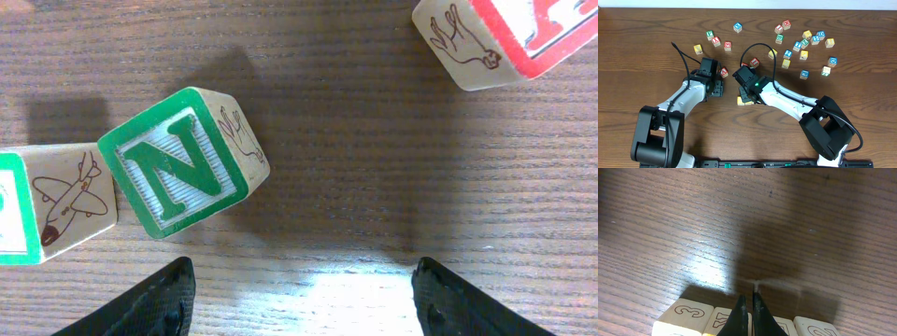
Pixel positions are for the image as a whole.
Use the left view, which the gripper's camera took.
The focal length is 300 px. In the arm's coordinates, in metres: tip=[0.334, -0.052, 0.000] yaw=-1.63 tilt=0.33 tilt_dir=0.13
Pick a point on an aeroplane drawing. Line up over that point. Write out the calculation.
Aeroplane drawing: pixel (60, 202)
Going straight down, the gripper lands at: (300, 260)
Offset right in the image ≈ -0.066 m
Offset up in the image ≈ 0.025 m
Image right, in the arm's axes = (cos(yaw), sin(yaw)) = (cos(-1.63), sin(-1.63)) = (-0.059, -0.998)
Image up, in the arm's axes = (-sin(yaw), cos(yaw)) = (0.998, -0.059)
Move = offset right × image right + offset up × image up = -0.066 × (-0.059, -0.998) + 0.025 × (0.998, -0.059) = (0.029, 0.064) m
Goal = tip + move = (0.334, -0.052) + (0.029, 0.064) = (0.363, 0.012) m
Distance to move = √(0.029² + 0.064²) = 0.070 m
Already lined up (within 0.02 m)? 0.070 ≥ 0.02, so no
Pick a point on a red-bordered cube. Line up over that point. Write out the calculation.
Red-bordered cube: pixel (505, 38)
Going straight down, the gripper lands at: (300, 260)
Offset right in the image ≈ 0.045 m
Offset up in the image ≈ 0.065 m
Image right, in the arm's axes = (cos(yaw), sin(yaw)) = (cos(-1.63), sin(-1.63)) = (-0.059, -0.998)
Image up, in the arm's axes = (-sin(yaw), cos(yaw)) = (0.998, -0.059)
Move = offset right × image right + offset up × image up = 0.045 × (-0.059, -0.998) + 0.065 × (0.998, -0.059) = (0.062, -0.049) m
Goal = tip + move = (0.334, -0.052) + (0.062, -0.049) = (0.396, -0.101) m
Distance to move = √(0.062² + (-0.049)²) = 0.079 m
Already lined up (within 0.02 m)? 0.079 ≥ 0.02, so no
